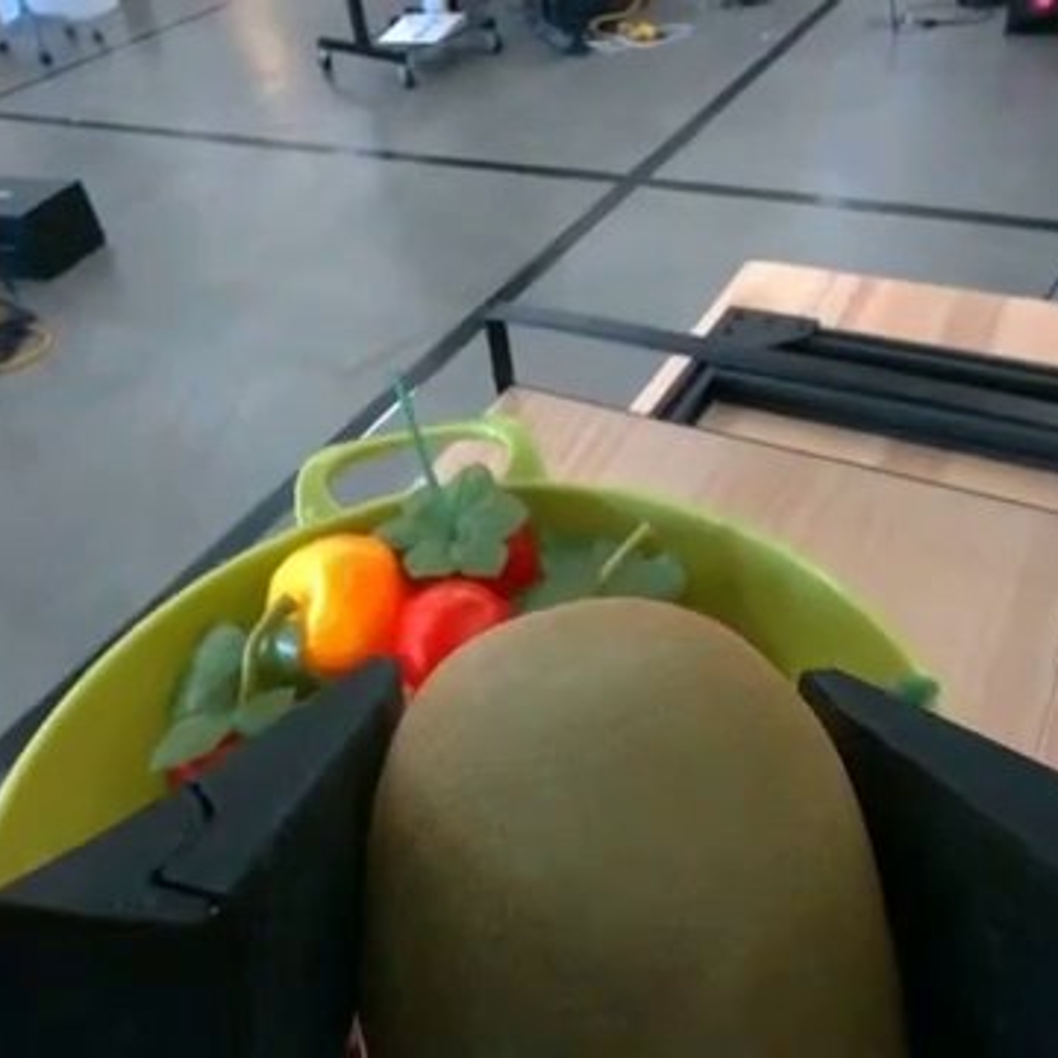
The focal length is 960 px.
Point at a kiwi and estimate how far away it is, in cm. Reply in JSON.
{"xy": [621, 886], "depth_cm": 7.5}
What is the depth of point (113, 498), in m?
1.97
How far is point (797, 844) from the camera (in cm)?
7.8
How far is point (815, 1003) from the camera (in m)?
0.07
